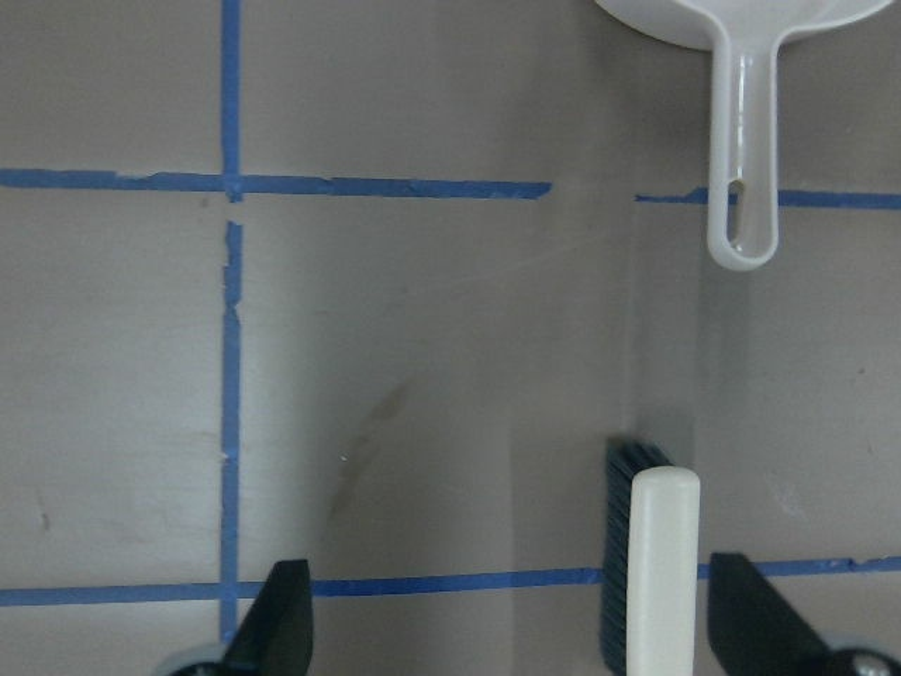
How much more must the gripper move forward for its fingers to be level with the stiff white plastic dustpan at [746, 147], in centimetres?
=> Roughly 18.2cm.
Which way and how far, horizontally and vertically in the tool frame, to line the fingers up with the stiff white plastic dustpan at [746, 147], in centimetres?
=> Right: 13.2cm, then up: 13.4cm.
